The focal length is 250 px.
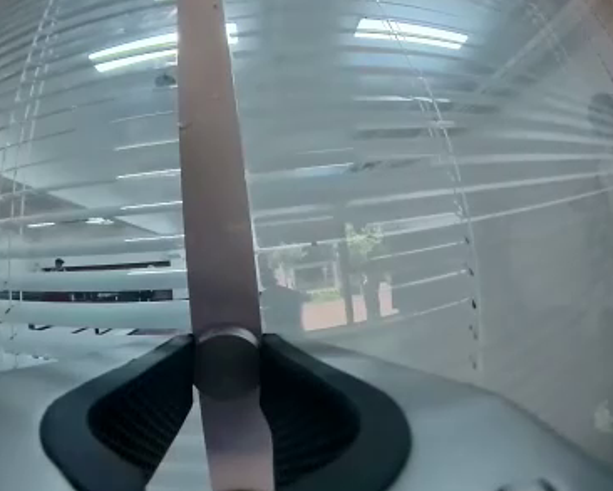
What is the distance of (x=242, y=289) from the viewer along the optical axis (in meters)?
0.122

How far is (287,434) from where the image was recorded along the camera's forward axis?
0.278 feet

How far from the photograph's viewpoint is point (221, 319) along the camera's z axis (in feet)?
0.362

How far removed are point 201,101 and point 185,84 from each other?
16mm

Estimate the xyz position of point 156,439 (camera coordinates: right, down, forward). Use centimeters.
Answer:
(-4.6, 7.0, 6.7)

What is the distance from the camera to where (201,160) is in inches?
5.03

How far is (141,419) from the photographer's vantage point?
59 millimetres

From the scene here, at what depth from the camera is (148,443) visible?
2.42 inches

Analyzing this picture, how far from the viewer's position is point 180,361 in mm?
88

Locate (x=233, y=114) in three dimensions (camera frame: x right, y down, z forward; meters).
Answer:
(-0.039, -0.075, 0.128)

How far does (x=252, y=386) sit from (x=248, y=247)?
0.211ft

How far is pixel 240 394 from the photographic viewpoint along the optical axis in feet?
0.351

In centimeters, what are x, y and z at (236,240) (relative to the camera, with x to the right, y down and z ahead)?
(-3.3, -0.2, 12.0)

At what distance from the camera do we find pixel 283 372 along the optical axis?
0.290 feet
